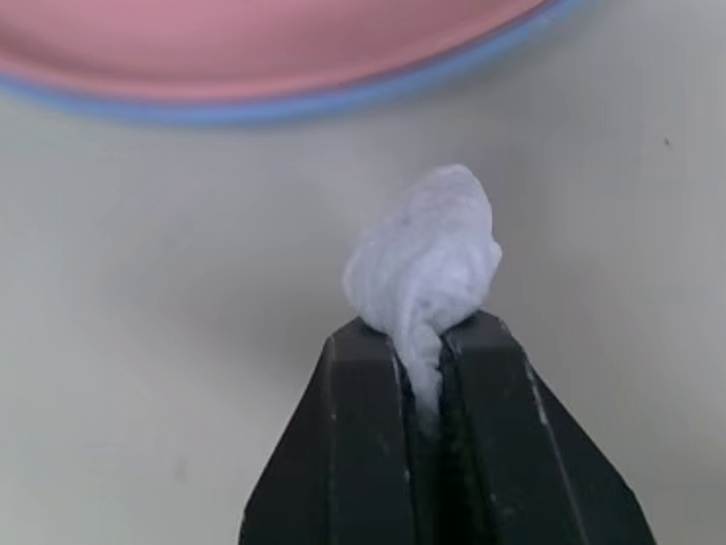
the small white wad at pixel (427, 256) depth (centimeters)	8.6
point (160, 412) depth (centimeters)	13.7
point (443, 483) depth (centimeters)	7.2
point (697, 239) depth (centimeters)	14.5
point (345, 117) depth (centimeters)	14.9
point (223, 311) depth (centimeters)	14.1
